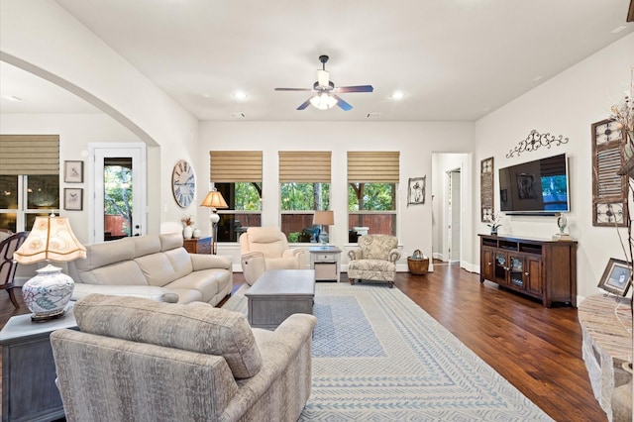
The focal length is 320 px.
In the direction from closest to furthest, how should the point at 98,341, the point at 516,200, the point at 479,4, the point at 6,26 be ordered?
the point at 98,341 < the point at 6,26 < the point at 479,4 < the point at 516,200

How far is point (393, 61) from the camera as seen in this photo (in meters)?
3.83

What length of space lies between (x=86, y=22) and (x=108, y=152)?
283 centimetres

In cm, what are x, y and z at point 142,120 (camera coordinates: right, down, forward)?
(-231, -120, 416)

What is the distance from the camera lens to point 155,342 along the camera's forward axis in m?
1.14

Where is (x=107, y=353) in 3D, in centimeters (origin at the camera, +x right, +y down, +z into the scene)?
(-76, 52, 115)

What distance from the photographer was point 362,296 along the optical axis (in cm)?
445

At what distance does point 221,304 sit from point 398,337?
89.1 inches

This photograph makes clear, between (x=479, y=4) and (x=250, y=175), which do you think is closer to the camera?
(x=479, y=4)

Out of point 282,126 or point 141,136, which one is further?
point 282,126

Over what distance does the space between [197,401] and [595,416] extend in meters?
2.27

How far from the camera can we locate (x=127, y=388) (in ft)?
3.74

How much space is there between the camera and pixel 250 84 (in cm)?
452

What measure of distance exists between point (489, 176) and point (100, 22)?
607 centimetres

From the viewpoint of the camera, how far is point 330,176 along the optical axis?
20.8 ft

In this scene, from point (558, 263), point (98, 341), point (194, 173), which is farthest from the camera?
point (194, 173)

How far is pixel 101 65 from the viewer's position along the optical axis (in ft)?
11.0

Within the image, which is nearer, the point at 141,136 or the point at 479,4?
the point at 479,4

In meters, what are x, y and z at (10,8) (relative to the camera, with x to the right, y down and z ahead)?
(-2.26, -1.49, 2.33)

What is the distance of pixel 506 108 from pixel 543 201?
1854 millimetres

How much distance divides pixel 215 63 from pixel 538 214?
4.95 meters

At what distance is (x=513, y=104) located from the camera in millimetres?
5160

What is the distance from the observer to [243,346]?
1142 millimetres
